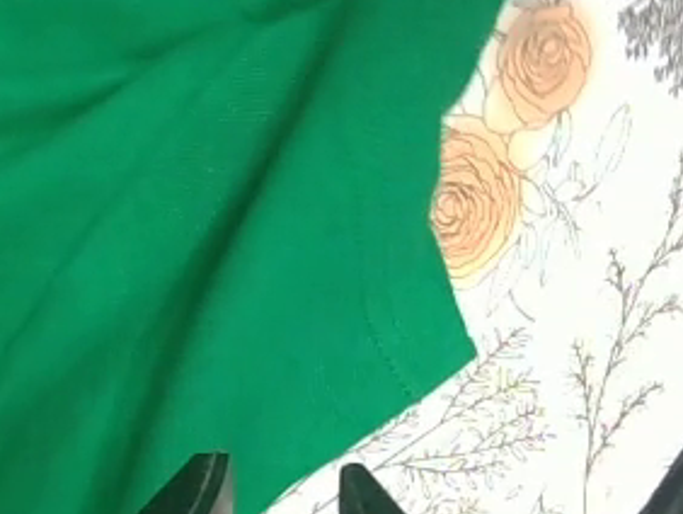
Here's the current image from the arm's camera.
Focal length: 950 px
the spot at (504, 321) depth from viewpoint: 24.8 cm
depth reading for the spot at (52, 328): 19.2 cm
front-most of the spot at (178, 503), the spot at (23, 309): the spot at (178, 503)
foreground pick, the spot at (13, 255) vs the spot at (446, 107): the spot at (13, 255)
lens-to-spot at (37, 486) distance: 19.7 cm
